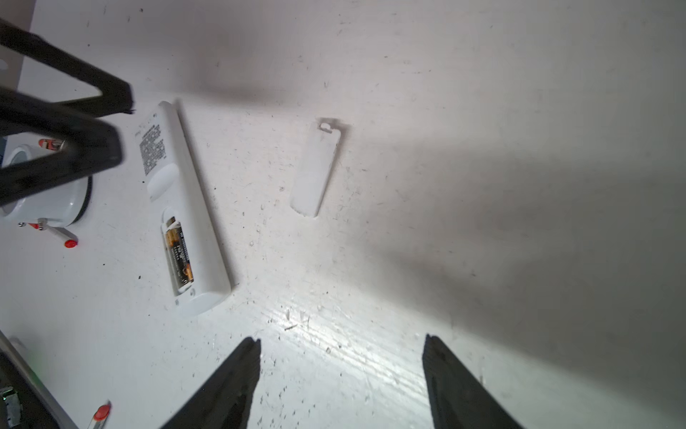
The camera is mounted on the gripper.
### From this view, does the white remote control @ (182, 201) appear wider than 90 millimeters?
No

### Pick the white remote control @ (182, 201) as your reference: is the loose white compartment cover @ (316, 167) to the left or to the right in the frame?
Right

